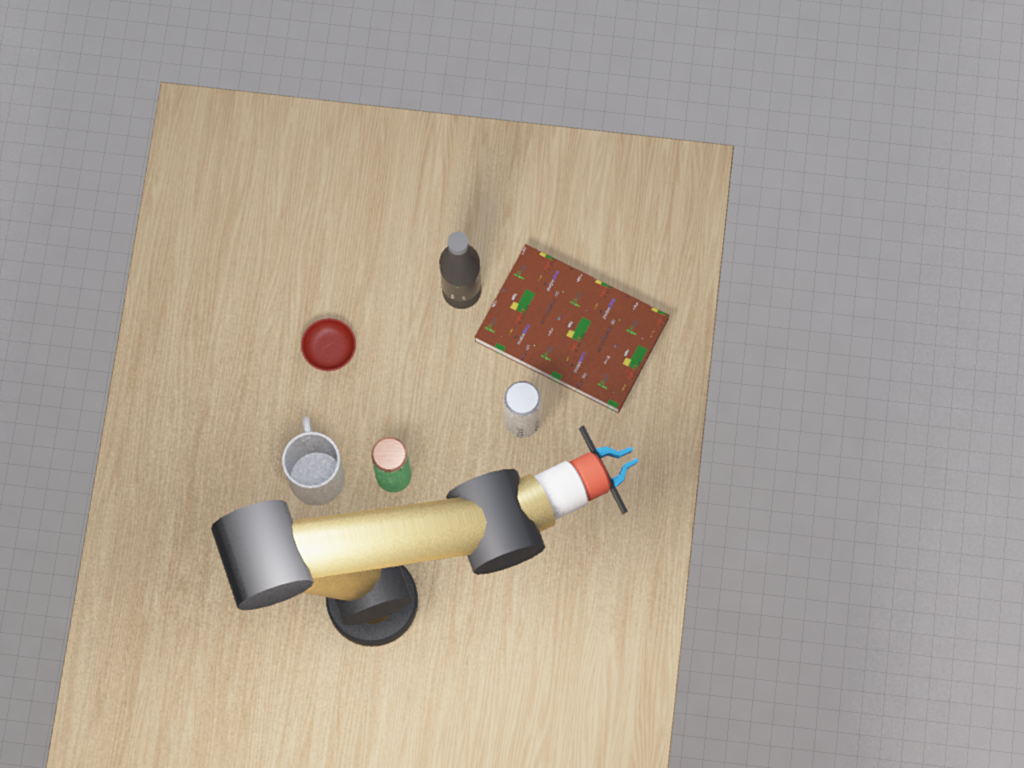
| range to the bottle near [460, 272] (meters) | 3.9 |
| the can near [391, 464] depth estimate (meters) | 3.9 |
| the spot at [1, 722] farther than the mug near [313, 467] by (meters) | 0.6 |
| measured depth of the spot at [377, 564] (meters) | 3.5 |
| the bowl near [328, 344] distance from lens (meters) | 4.1 |
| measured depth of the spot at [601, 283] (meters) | 4.1 |
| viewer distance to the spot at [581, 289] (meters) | 4.1 |
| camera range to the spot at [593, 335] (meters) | 4.0 |
